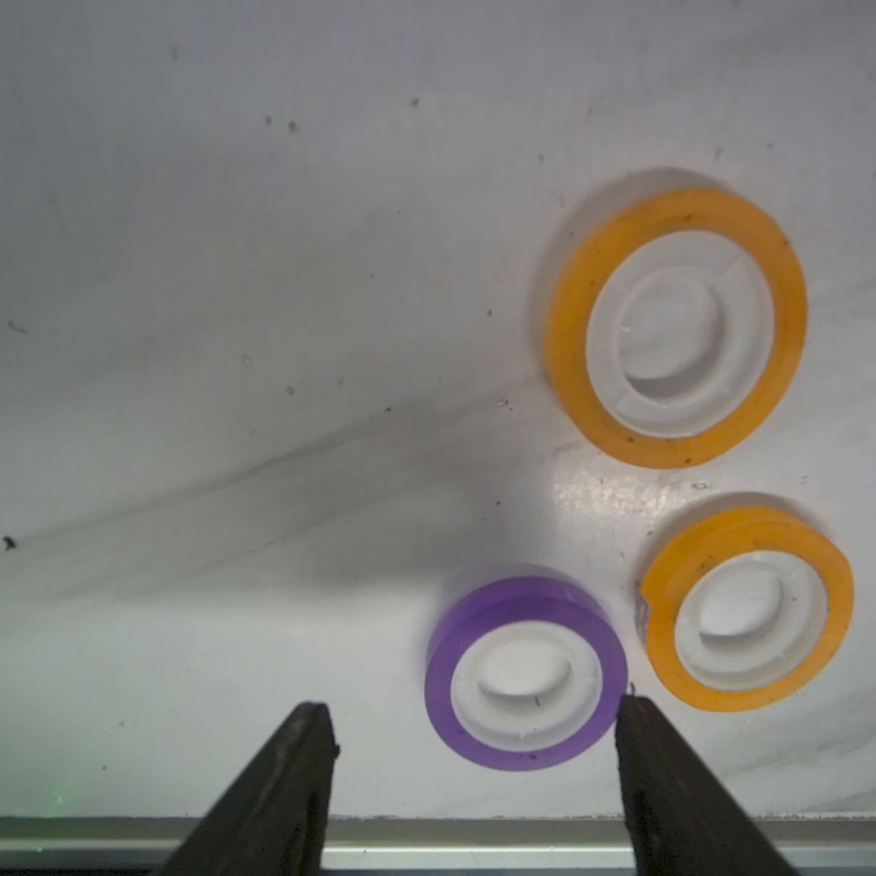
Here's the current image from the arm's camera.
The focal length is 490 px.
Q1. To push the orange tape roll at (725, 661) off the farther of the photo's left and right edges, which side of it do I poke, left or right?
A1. Right.

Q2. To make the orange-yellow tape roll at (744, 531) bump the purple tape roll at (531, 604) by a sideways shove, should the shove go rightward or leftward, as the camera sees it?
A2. Leftward.

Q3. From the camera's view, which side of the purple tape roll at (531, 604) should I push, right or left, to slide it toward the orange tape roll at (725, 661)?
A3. Left.

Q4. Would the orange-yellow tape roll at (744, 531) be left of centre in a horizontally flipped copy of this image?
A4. Yes.

